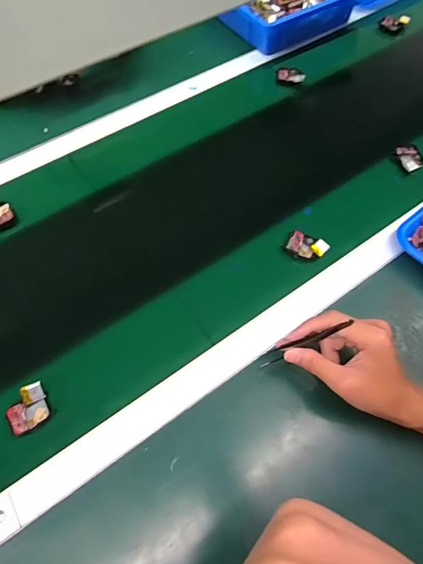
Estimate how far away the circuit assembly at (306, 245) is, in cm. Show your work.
Edge pixels: (286, 240), (324, 254)
True size ≈ 5.6 cm
Size in the image = sqrt((324 - 286)^2 + (254 - 240)^2) = 40 px
Focal length ≈ 390 px
Distance from the camera = focal length * true size / size in the image = 390 * 5.6 / 40 = 54.6 cm
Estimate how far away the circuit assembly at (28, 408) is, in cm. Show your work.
Edge pixels: (6, 417), (47, 400)
True size ≈ 4.8 cm
Size in the image = sqrt((47 - 6)^2 + (417 - 400)^2) = 44 px
Distance from the camera = focal length * true size / size in the image = 390 * 4.8 / 44 = 42.5 cm
